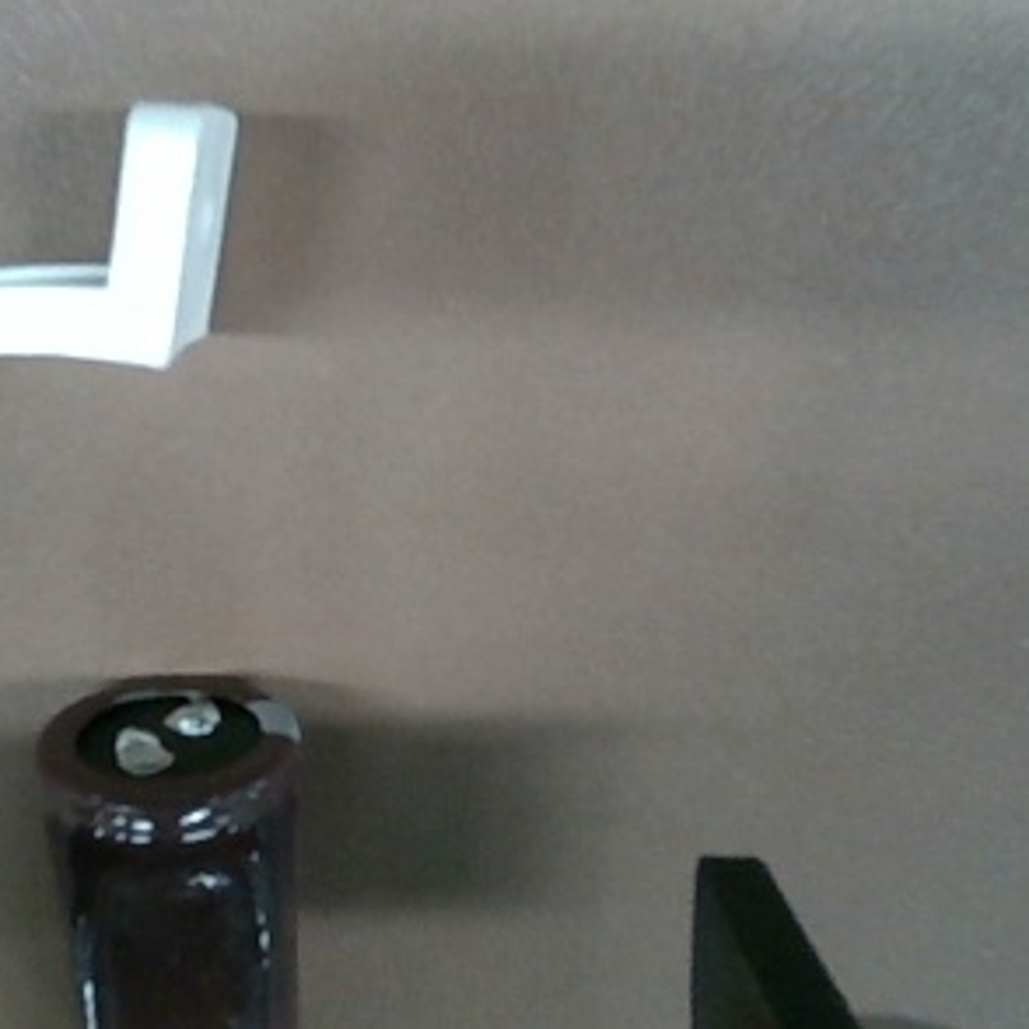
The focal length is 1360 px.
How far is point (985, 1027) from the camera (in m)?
0.182
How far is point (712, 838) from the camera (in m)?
0.175
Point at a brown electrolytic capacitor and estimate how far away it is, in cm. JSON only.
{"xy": [169, 771], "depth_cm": 15.0}
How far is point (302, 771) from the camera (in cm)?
17.3
